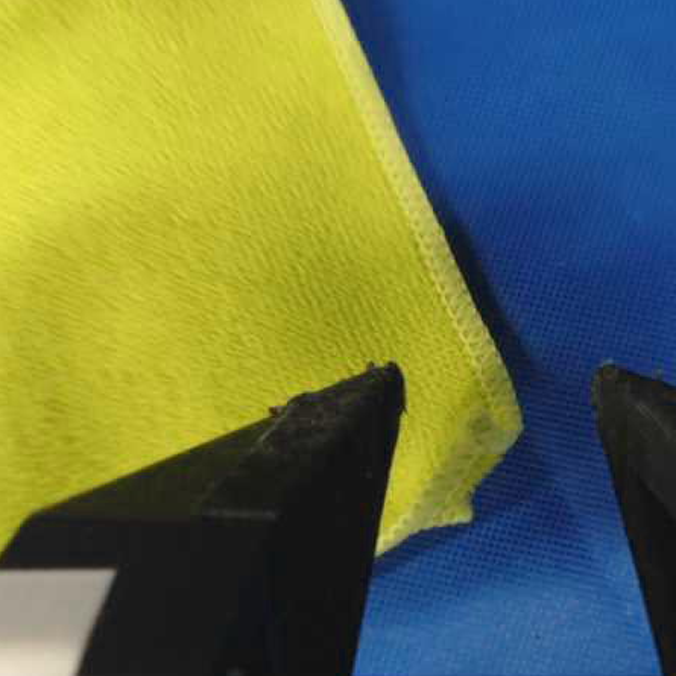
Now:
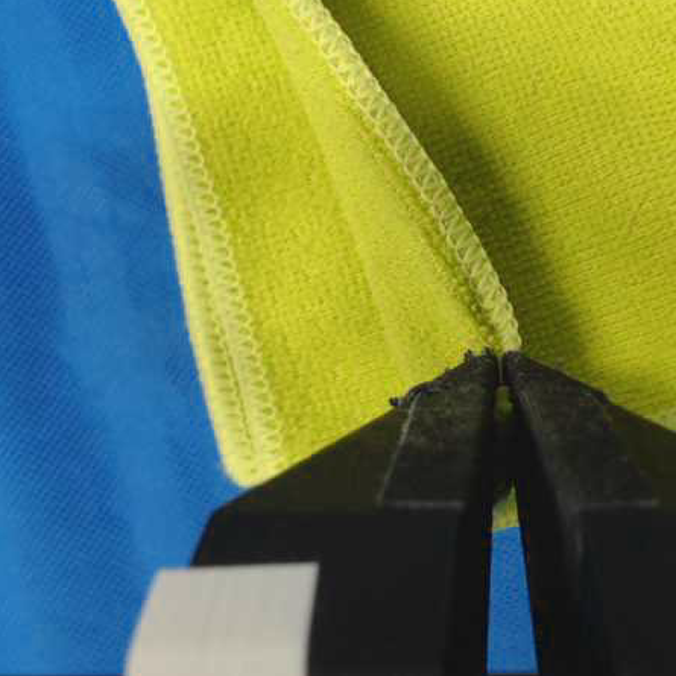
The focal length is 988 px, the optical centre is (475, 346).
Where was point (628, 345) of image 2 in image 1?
out of view
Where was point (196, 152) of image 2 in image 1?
out of view
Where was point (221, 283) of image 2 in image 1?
out of view
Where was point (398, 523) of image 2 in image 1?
on the gripper
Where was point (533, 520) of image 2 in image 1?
on the gripper
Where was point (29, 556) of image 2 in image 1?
out of view
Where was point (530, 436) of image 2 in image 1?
on the gripper
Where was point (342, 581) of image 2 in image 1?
on the gripper
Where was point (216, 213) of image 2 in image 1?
out of view
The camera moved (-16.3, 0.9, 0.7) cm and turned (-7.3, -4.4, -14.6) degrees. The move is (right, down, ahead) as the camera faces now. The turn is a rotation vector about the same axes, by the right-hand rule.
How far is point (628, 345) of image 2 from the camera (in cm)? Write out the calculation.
In image 1: out of view, so can't triangulate
Depth by eye ≈ 17.4 cm
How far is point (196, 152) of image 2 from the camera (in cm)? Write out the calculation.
In image 1: out of view, so can't triangulate
Depth by eye ≈ 18.1 cm
